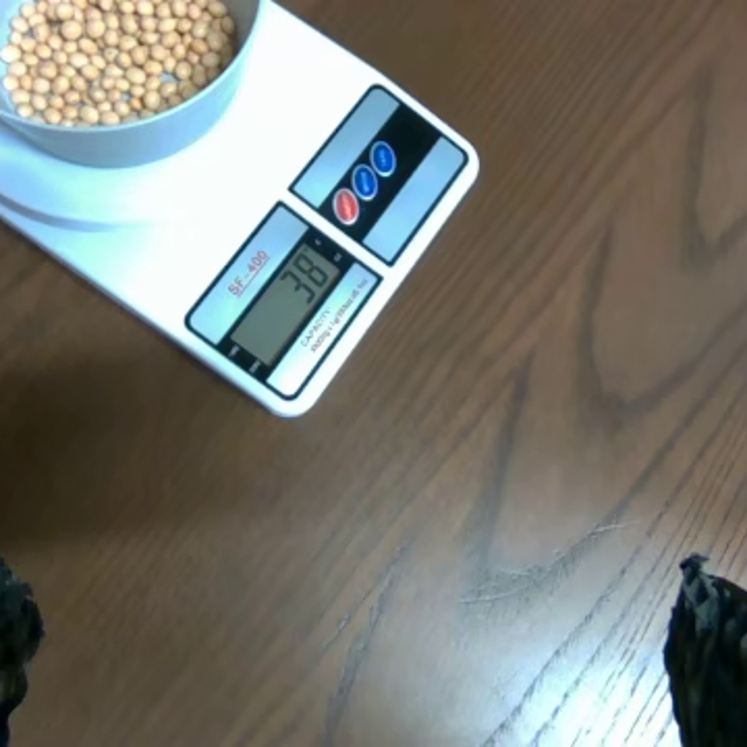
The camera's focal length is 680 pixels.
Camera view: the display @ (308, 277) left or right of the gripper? Pretty sure it's left.
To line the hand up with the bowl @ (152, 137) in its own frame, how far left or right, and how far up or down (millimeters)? You'd move 72 mm to the left and 43 mm up.
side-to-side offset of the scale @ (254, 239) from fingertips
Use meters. My estimate is 0.043 m to the left.
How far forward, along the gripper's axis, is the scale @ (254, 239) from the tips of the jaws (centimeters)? Approx. 20.6 cm.
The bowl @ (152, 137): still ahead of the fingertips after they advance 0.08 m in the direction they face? yes
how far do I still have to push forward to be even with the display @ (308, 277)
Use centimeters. 20.1 cm or so.
